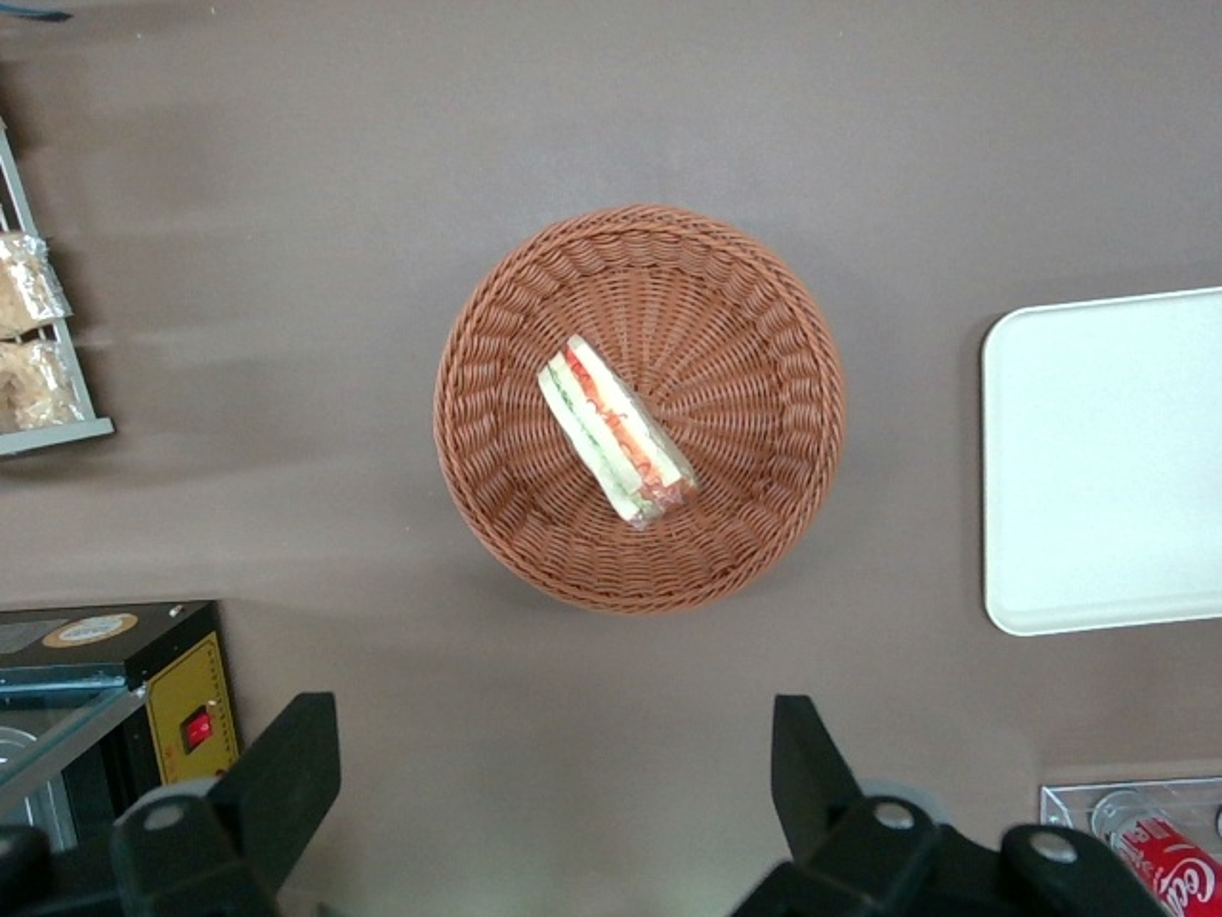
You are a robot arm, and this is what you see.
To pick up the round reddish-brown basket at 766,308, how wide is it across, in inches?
Around 11.6in.

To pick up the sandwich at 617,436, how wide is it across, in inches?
Around 2.1in.

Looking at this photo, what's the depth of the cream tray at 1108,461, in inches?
Around 23.0in.

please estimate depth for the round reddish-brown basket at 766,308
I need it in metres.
Around 0.532m.

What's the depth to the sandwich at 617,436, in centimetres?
Around 48.9cm.

